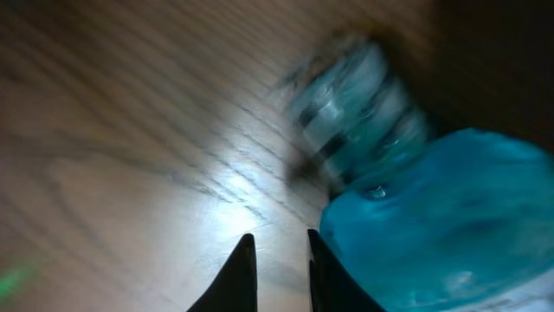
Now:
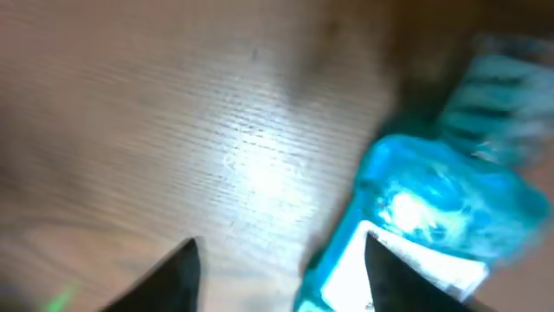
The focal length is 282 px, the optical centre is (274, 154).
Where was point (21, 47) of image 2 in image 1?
out of view
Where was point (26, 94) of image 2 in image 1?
out of view
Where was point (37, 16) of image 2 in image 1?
out of view
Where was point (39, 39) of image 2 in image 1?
out of view
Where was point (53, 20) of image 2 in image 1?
out of view
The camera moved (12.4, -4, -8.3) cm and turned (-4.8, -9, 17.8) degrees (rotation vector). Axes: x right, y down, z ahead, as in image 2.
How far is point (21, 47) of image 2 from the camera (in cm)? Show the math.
Match in image 1: out of view, so can't triangulate
Depth ≈ 16.0 cm
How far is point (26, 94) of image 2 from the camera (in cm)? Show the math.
Match in image 1: out of view, so can't triangulate
Depth ≈ 17.4 cm
